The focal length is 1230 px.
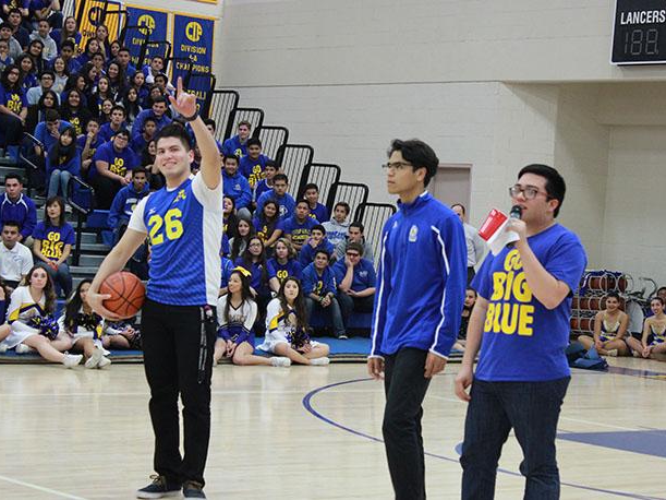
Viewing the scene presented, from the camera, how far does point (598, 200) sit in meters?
19.3

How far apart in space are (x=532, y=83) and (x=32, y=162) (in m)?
7.35

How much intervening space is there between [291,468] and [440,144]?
40.1 ft

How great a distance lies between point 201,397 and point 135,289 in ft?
2.04

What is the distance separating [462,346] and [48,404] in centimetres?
729

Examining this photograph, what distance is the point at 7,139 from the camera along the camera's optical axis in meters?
15.8

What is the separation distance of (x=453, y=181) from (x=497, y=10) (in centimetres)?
262

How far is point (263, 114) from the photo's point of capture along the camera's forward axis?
20.0 meters

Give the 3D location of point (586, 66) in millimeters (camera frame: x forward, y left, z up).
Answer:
(17208, -3548, 2566)

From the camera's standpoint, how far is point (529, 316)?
462cm

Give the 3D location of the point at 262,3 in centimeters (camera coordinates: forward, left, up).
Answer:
(2098, 121, 421)

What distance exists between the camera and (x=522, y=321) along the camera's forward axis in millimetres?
4627

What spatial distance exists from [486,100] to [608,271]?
3212mm

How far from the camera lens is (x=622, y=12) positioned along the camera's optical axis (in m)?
16.4

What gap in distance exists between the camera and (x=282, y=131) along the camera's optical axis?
20316mm

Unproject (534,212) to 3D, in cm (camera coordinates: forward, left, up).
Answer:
(467, -77, 14)

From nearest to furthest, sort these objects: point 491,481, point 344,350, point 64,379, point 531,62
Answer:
point 491,481 < point 64,379 < point 344,350 < point 531,62

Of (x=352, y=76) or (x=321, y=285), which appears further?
(x=352, y=76)

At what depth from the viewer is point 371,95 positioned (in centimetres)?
1958

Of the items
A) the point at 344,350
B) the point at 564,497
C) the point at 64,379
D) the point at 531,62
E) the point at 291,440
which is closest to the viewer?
the point at 564,497

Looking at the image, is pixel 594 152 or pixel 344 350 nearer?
pixel 344 350

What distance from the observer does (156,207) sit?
19.6ft

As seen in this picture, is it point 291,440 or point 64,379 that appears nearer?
point 291,440
